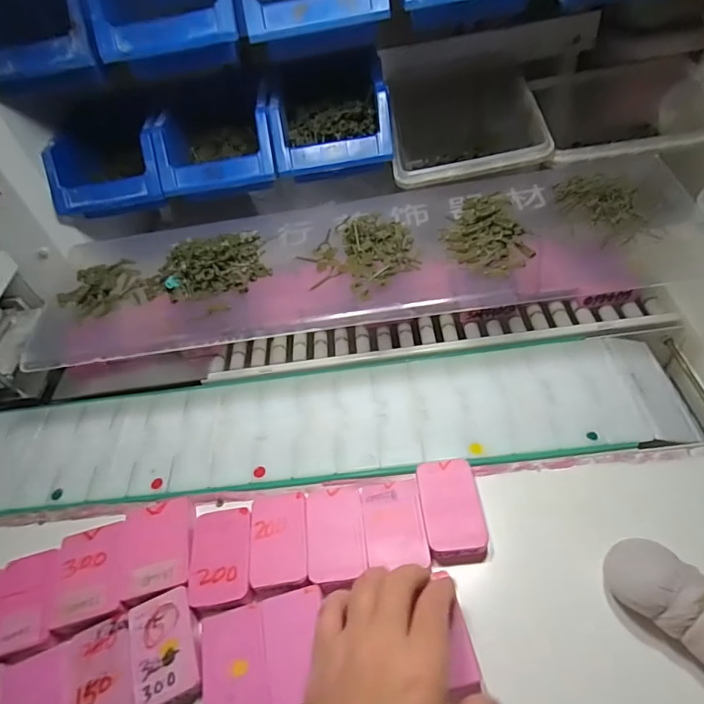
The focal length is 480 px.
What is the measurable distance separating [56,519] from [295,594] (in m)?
0.24

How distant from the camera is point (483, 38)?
589 mm

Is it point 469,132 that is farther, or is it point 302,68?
point 469,132

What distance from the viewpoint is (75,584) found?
0.37 metres

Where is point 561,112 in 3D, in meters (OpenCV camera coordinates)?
(0.273, -0.311, 0.623)

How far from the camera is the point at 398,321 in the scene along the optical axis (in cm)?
53.2

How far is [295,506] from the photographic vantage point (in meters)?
0.39

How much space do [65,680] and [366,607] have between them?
0.23 meters

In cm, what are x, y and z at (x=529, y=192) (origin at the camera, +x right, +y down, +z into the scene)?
(17.6, -15.8, 47.6)

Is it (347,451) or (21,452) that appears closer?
(347,451)

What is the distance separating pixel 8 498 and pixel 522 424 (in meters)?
0.48

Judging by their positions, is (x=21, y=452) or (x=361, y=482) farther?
(x=21, y=452)

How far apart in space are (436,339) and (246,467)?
0.23 metres

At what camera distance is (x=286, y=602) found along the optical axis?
13.68 inches

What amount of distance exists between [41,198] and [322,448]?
16.21 inches

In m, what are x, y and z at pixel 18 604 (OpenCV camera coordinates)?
(-0.258, 0.195, 0.371)

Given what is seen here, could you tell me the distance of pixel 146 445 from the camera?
46.1cm

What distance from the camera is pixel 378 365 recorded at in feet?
1.59

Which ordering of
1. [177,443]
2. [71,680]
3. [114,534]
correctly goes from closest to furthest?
[71,680]
[114,534]
[177,443]

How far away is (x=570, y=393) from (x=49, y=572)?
18.17 inches

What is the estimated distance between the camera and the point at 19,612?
14.43 inches

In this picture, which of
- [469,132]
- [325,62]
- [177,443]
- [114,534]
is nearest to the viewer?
[114,534]

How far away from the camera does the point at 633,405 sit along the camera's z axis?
16.56 inches
